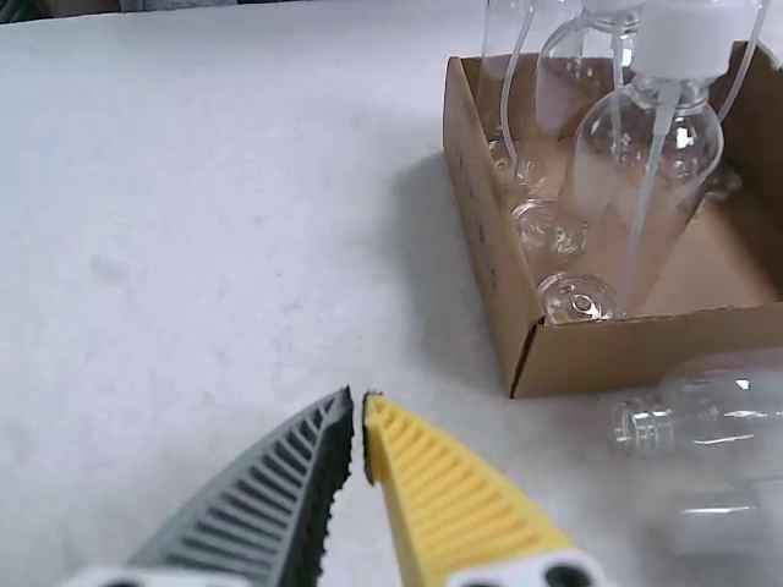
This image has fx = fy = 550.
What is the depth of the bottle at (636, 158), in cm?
16.0
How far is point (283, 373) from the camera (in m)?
0.21
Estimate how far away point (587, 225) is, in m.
0.20
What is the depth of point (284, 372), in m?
0.21
